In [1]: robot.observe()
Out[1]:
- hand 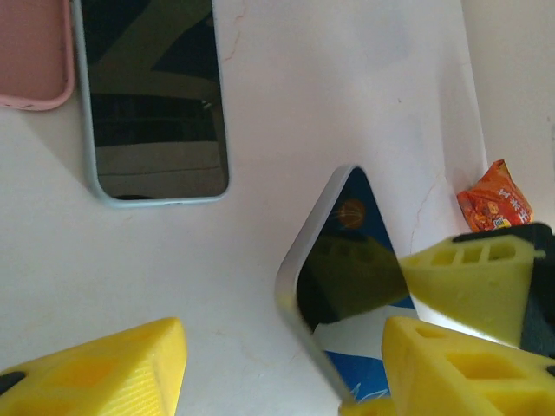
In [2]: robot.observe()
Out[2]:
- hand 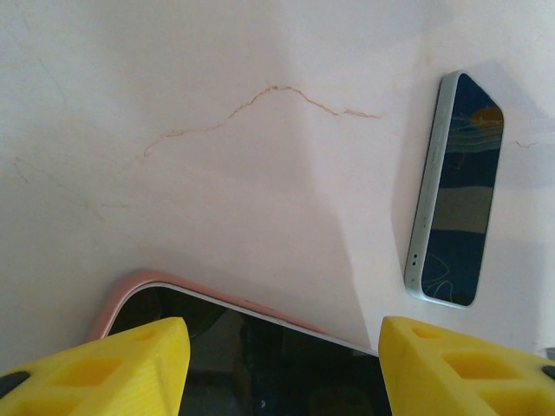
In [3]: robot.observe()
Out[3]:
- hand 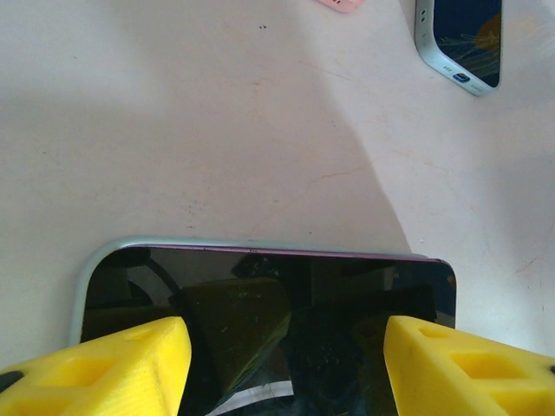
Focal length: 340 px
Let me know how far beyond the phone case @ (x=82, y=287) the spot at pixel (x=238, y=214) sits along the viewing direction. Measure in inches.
1 in
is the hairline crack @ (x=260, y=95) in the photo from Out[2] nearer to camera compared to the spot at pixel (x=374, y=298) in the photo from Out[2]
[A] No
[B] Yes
[B] Yes
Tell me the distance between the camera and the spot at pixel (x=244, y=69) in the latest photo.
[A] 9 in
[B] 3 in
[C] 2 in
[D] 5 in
[D] 5 in
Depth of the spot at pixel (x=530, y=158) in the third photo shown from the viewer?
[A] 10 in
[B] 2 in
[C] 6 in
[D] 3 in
[A] 10 in
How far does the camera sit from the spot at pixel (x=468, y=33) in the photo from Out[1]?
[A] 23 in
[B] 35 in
[A] 23 in
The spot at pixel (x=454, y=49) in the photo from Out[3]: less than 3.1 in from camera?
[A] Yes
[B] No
[B] No
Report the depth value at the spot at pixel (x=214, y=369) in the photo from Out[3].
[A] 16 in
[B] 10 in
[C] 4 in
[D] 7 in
[C] 4 in
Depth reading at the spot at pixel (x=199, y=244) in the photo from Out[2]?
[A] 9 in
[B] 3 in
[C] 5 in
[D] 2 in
[C] 5 in
